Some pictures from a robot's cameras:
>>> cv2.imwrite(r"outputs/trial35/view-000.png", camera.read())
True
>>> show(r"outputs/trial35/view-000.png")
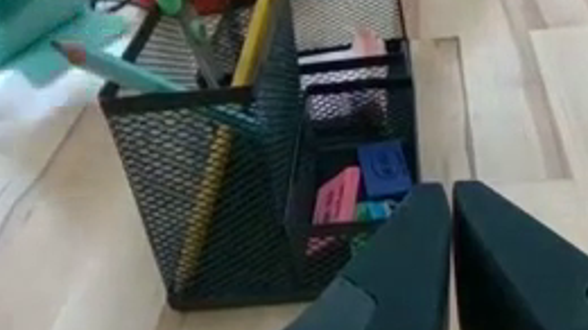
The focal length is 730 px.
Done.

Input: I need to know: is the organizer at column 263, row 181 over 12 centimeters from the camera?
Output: Yes
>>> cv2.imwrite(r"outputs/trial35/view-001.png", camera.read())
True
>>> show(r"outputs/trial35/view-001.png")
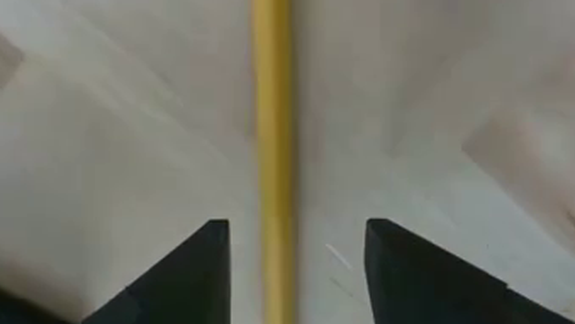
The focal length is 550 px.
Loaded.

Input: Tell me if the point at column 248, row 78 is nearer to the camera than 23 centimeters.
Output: Yes
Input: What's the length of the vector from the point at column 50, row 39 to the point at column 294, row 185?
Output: 5.8 centimeters
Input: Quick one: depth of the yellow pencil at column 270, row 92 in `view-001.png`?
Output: 10.7 centimeters
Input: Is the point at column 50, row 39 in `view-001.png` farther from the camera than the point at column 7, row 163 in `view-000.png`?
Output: No
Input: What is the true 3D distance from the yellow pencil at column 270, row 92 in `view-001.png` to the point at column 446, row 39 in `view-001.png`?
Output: 3.5 centimeters
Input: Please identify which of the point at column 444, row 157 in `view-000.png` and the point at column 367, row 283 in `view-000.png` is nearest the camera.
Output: The point at column 367, row 283 in `view-000.png`
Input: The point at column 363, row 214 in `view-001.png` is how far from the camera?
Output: 12.0 centimeters
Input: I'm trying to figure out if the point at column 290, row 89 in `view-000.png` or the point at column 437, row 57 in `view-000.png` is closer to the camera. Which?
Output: The point at column 290, row 89 in `view-000.png`
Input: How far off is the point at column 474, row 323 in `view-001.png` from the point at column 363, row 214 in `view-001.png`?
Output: 5.3 centimeters
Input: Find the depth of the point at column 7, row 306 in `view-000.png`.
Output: 33.5 centimeters
